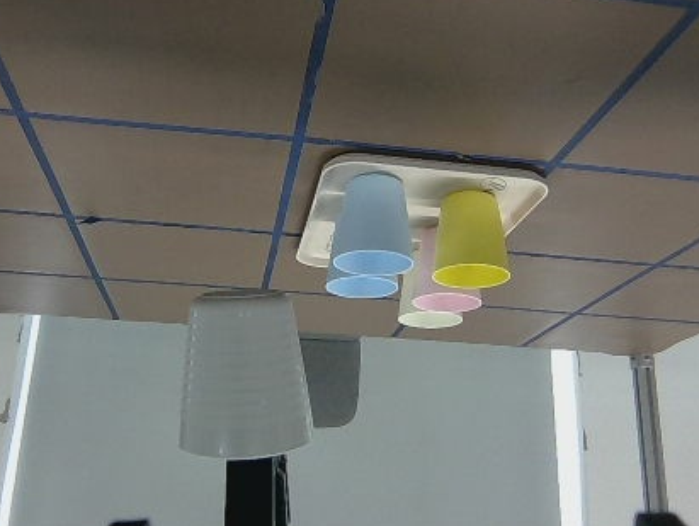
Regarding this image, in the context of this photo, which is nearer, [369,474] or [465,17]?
[465,17]

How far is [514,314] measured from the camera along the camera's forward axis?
3.971 ft

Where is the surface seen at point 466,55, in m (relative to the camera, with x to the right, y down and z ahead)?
(0.084, -0.149, 0.568)

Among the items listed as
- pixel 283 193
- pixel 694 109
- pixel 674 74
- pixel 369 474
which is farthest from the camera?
pixel 369 474

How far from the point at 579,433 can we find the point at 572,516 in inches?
9.56

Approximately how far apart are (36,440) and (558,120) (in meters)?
2.002

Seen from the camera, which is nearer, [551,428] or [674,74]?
[674,74]

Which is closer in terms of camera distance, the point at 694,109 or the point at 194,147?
the point at 694,109

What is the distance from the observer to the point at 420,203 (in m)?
0.812

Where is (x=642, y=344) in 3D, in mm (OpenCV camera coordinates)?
(500, 140, 1366)

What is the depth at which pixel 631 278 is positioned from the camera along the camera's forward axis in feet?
3.389

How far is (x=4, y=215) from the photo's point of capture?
874 mm

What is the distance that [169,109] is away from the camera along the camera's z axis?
2.117 ft

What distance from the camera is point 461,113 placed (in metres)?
0.645

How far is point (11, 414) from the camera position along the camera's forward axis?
2.242 metres

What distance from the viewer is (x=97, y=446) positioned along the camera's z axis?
7.377ft

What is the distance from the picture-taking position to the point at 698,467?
8.081 feet

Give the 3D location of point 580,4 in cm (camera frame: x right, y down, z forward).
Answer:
(14.9, -16.6, 50.9)

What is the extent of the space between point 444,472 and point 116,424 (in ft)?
3.171

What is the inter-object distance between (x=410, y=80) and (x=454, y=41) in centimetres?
5.8

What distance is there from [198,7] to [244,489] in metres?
0.313

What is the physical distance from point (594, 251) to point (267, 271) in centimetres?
41.3

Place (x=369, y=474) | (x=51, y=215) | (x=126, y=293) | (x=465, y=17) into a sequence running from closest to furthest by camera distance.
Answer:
(x=465, y=17)
(x=51, y=215)
(x=126, y=293)
(x=369, y=474)
